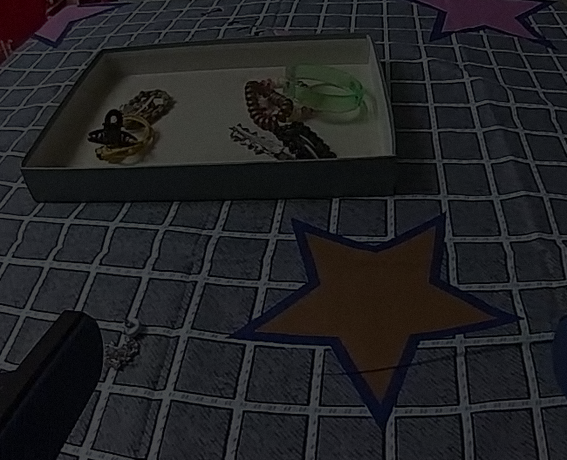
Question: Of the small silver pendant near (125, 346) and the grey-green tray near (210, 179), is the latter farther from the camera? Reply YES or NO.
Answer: YES

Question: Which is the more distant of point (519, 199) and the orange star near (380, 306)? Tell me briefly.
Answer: I'd go with point (519, 199).

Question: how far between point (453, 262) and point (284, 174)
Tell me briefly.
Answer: It's about 5.1 inches.

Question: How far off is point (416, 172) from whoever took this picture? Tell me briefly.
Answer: Looks like 15.9 inches.

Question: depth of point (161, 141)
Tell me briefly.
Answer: The depth is 17.8 inches.

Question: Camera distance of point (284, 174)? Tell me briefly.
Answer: The camera is 14.8 inches from point (284, 174).

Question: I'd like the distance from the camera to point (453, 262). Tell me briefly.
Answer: Somewhere near 13.2 inches.

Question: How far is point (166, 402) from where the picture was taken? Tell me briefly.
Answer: It's roughly 11.0 inches from the lens.

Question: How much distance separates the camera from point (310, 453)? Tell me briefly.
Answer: About 10.0 inches from the camera.

